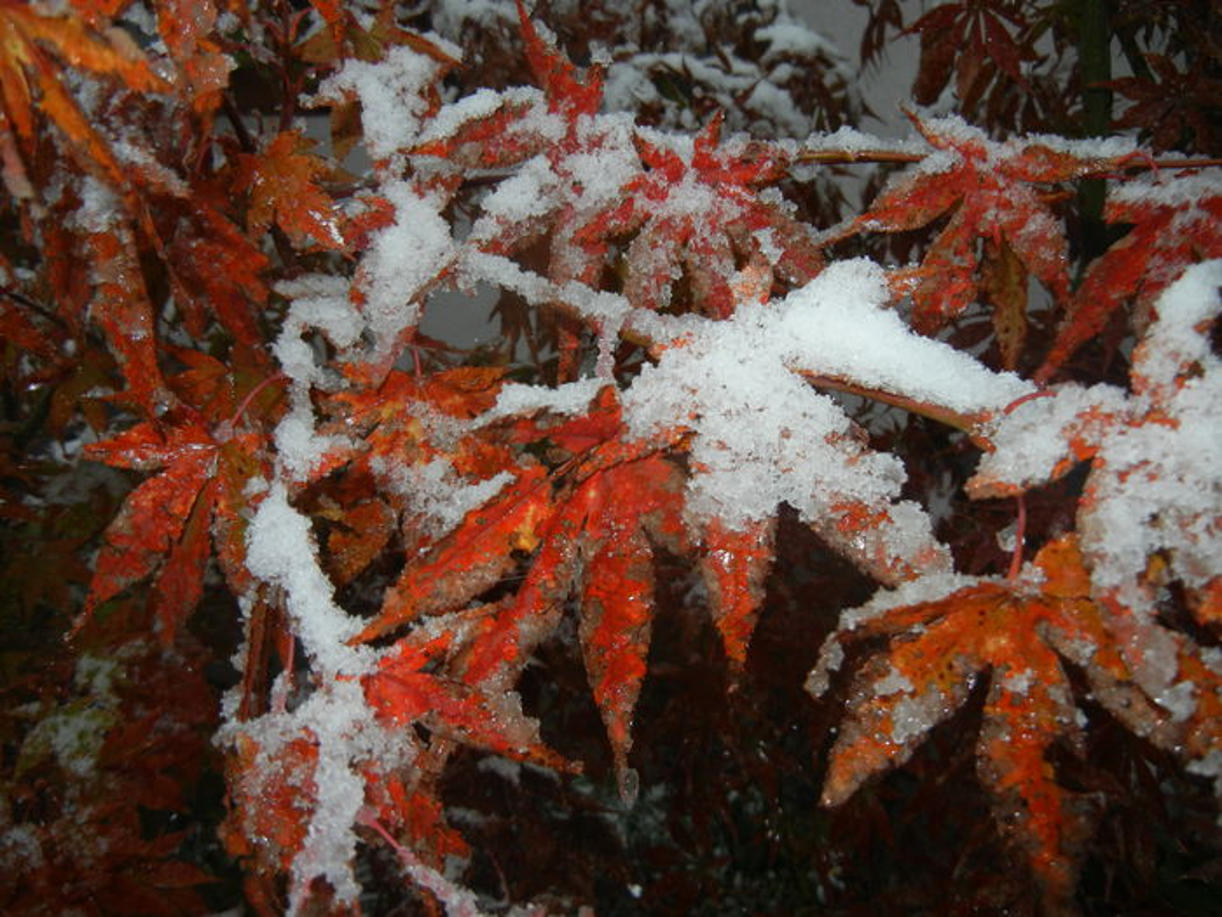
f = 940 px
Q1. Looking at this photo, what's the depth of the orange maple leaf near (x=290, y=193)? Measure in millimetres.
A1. 239 mm.

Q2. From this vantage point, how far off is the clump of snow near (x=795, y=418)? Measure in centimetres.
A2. 18.5 cm.

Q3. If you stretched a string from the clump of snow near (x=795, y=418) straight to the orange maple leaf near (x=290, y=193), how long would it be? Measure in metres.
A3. 0.143 m.

